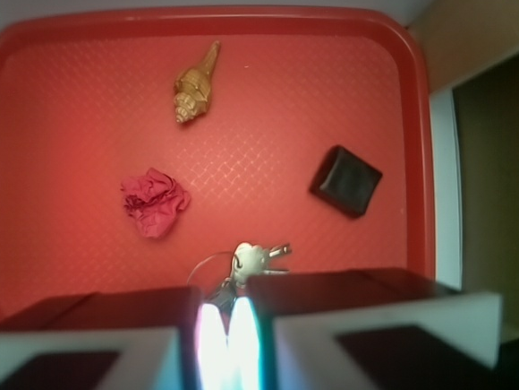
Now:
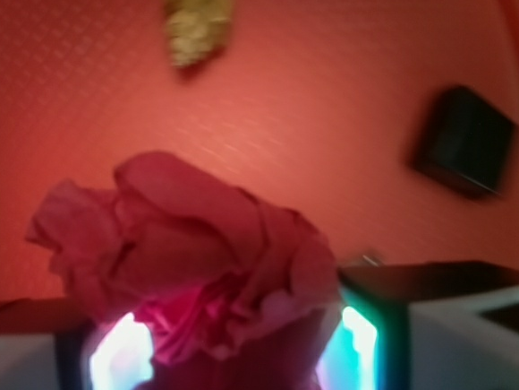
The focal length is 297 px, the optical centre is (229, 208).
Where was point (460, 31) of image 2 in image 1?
[355, 111]
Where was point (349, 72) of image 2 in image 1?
[278, 132]
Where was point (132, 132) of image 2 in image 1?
[148, 153]
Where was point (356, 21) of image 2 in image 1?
[286, 103]
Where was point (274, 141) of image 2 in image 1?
[230, 168]
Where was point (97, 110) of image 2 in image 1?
[129, 139]
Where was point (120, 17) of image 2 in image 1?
[149, 87]
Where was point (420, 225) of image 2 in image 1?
[316, 228]
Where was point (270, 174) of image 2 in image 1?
[226, 187]
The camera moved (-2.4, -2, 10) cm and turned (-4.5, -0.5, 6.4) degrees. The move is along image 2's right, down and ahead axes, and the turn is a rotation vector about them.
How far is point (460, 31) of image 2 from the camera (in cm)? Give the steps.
Match in image 1: (355, 111)
Lens distortion: too large to triangulate
Estimated depth ≈ 14.4 cm
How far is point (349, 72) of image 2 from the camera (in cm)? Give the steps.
Match in image 1: (278, 132)
Lens distortion: small
Corrected for the turn = (278, 132) rotated by (4.5, 0.5, -6.4) degrees = (272, 101)
Shift in x = 272 − 349 = -77 px
Pixels from centre = 272 − 229 = 43 px
Depth = (focal length × move right − pixels from centre × move ahead) / shift = (297 × (-2.4) − 43 × 10) / (-77) = (-712.8 − 430) / (-77) = -1142.8 / (-77) = 14.8 cm
